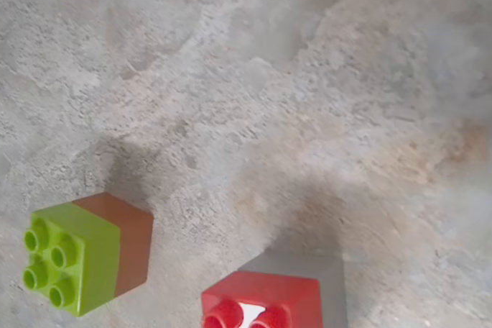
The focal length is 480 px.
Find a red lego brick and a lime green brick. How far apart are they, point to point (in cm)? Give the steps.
Red lego brick: pixel (260, 310), depth ~ 14.4 cm
Lime green brick: pixel (73, 241), depth ~ 18.6 cm
Offset in the image plane ~ 7.2 cm
Depth offset = 18.6 - 14.4 = 4.2 cm
Straight-line distance = sqrt(offset in the image plane**2 + depth offset**2) = sqrt(7.2**2 + 4.2**2) = 8.3 cm
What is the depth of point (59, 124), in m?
0.239
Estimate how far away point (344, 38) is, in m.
0.155
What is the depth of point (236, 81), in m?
0.180
